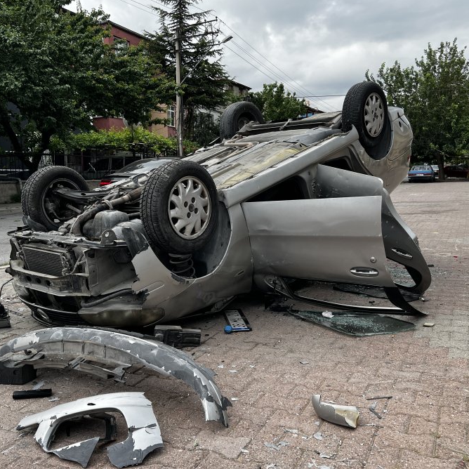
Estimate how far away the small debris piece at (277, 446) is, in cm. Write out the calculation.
Endpoints: (264, 444), (287, 444)
Real size ≈ 12.0 cm
Size in the image = 287 - 264 = 23 px
Focal length ≈ 520 px
Distance from the camera = focal length · real size / size in the image = 520 · 12.0 / 23 = 271.3 cm
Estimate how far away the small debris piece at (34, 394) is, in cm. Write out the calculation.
Endpoints: (12, 395), (52, 392)
Real size ≈ 25.5 cm
Size in the image = √((52 - 12)² + (395 - 392)²) = 40 px
Distance from the camera = focal length · real size / size in the image = 520 · 25.5 / 40 = 331.5 cm
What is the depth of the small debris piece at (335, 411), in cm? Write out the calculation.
Endpoints: (311, 401), (359, 417)
Real size ≈ 27.4 cm
Size in the image = √((359 - 311)² + (417 - 401)²) = 51 px
Distance from the camera = focal length · real size / size in the image = 520 · 27.4 / 51 = 279.4 cm
